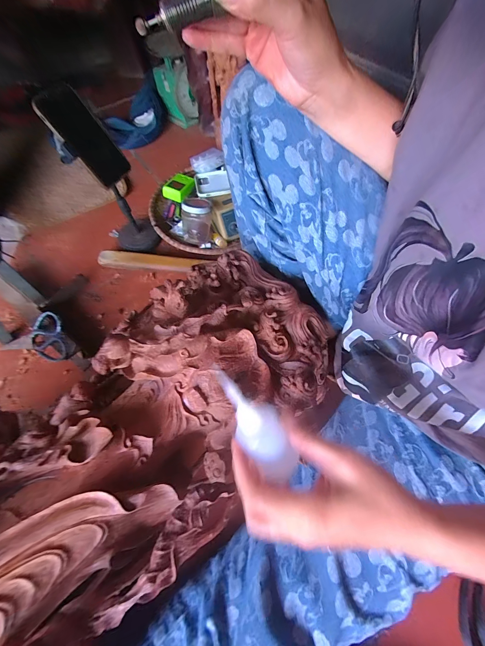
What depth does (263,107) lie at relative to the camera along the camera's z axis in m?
0.276

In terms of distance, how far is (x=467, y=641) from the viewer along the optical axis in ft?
1.216

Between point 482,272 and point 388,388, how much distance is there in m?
0.157

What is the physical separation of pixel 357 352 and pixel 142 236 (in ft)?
1.935

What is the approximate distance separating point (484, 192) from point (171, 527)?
35.6 cm

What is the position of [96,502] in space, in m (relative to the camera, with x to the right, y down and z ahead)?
(-0.138, 0.169, 0.261)

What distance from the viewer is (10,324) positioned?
62.0cm

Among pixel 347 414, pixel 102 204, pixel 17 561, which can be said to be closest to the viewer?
pixel 17 561

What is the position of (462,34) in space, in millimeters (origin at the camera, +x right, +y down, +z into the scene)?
(149, -195, 187)

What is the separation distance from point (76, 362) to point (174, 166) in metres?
0.663

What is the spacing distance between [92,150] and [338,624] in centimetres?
74.8

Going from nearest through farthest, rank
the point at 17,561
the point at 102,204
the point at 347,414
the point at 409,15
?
the point at 17,561, the point at 347,414, the point at 409,15, the point at 102,204

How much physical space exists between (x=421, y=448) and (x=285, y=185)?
0.342m

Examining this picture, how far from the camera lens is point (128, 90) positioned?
3.351ft

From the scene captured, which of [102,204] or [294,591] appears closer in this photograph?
[294,591]

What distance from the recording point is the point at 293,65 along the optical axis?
0.716 feet

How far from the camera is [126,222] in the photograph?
0.743m

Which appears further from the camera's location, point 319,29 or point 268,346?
point 268,346

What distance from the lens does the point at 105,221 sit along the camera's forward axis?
2.483 ft

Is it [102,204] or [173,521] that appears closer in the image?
[173,521]

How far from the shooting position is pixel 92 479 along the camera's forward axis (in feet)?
0.907

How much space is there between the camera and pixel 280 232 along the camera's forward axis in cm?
36.3

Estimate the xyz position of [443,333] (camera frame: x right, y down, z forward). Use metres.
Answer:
(0.194, 0.010, 0.265)
